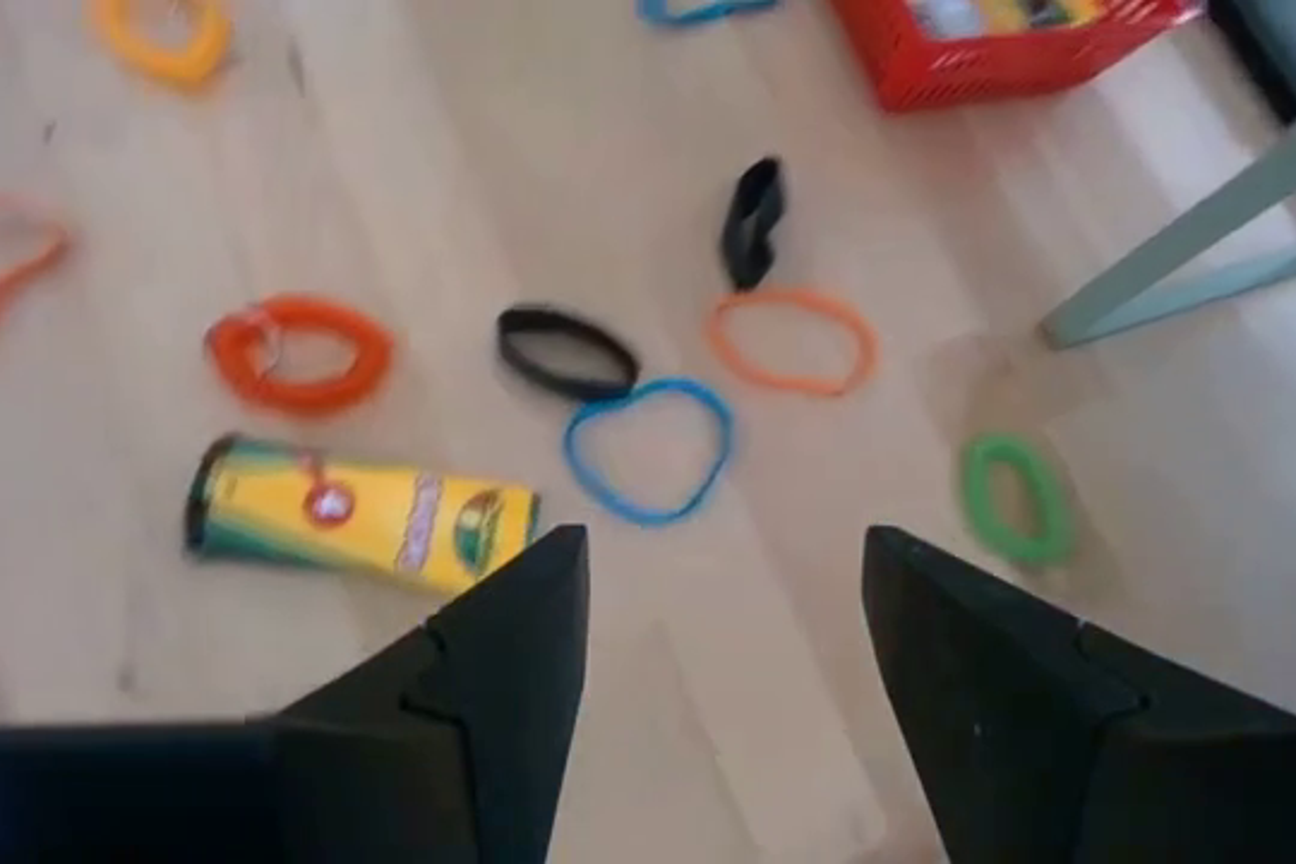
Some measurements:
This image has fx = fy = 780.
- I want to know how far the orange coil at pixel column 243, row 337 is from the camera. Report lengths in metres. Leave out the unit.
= 0.267
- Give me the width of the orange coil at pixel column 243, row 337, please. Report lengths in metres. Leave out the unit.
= 0.057
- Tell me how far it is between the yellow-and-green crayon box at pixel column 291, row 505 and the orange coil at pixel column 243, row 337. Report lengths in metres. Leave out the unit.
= 0.067
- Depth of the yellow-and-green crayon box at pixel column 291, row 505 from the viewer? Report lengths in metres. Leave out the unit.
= 0.242
